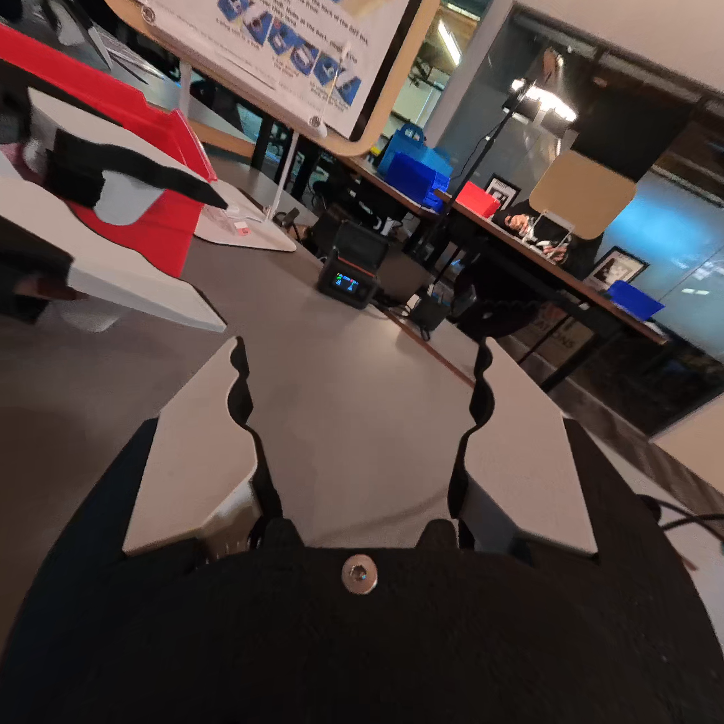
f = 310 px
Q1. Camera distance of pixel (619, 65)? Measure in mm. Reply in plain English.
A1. Depth: 2656 mm.

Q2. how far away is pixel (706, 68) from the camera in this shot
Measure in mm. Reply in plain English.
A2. Roughly 2360 mm.

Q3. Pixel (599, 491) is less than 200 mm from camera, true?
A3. yes

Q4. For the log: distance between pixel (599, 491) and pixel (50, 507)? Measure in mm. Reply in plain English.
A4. Best guess: 206 mm.

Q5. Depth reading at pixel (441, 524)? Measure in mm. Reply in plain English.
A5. 60 mm, roughly.

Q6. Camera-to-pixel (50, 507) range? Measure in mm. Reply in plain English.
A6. 138 mm.

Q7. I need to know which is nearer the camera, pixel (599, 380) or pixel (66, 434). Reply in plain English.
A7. The nearer one is pixel (66, 434).

